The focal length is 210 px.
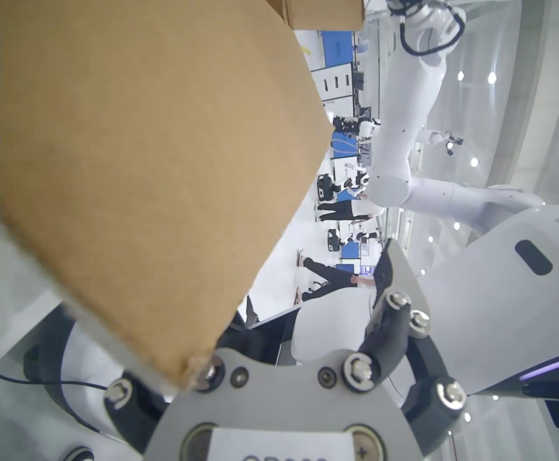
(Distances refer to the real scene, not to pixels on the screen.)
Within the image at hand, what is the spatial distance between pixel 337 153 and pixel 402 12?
5752 mm

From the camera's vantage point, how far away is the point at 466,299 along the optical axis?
0.32 m

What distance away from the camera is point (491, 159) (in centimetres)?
429.7

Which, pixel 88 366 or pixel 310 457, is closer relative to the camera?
pixel 310 457

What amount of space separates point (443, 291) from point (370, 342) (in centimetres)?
38.3

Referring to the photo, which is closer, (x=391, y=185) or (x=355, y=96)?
(x=391, y=185)

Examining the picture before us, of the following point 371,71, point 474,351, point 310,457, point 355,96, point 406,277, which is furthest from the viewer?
point 371,71

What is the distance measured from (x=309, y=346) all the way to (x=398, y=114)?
534 millimetres

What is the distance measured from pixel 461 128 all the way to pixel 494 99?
913mm

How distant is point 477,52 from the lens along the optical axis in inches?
153.28

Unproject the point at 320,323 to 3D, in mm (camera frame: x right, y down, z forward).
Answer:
(79, 209, 466)

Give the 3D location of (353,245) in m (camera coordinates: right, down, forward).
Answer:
(2.240, 0.501, 6.924)

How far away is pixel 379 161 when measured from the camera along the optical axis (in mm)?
511

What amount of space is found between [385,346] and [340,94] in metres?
3.21

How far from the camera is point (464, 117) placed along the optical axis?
15.173ft

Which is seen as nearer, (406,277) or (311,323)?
(406,277)

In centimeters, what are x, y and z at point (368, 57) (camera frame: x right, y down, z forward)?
(221.4, -464.0, 534.4)

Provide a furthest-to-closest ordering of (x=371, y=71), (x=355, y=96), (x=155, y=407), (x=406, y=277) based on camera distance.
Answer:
(x=371, y=71), (x=355, y=96), (x=406, y=277), (x=155, y=407)

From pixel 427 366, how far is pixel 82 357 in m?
0.59

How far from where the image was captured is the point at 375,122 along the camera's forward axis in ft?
6.40

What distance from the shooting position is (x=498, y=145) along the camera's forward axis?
4.08 meters

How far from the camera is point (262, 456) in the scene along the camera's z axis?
4.3cm

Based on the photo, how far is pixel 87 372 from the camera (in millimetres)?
380
